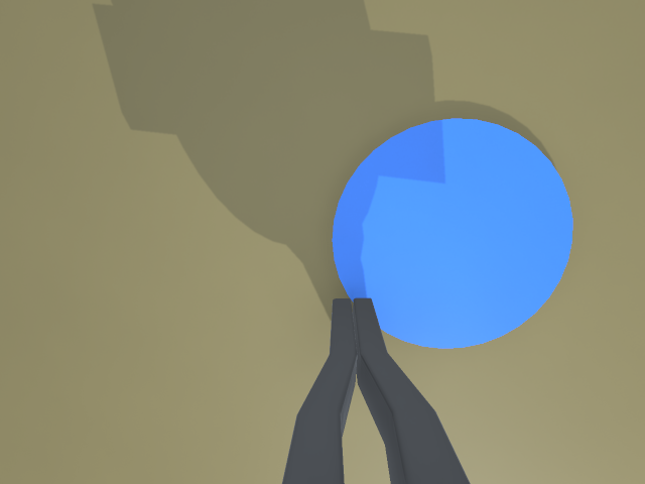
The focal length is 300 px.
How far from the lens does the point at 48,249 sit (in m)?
0.142

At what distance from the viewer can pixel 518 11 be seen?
10.9 cm

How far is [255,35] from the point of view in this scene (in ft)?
0.389

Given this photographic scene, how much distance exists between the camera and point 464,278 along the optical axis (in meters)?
0.122

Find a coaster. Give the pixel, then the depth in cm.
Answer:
[453,232], 11.9 cm

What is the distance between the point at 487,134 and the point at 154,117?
0.445 feet

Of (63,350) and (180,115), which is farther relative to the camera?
(63,350)

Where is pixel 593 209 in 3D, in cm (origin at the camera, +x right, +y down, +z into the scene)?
(10.6, -1.3, 11.7)

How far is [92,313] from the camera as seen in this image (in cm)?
14.5

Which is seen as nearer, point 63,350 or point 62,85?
point 62,85

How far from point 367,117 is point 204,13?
0.077m

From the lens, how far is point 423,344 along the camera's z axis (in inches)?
5.03

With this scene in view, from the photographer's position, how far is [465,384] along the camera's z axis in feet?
0.436

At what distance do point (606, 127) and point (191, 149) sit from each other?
0.164 m

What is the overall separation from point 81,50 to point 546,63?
7.35 inches

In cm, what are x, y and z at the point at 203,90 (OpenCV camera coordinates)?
(-5.0, -6.3, 12.4)

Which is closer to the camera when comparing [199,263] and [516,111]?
[516,111]

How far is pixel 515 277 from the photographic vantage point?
0.120 metres
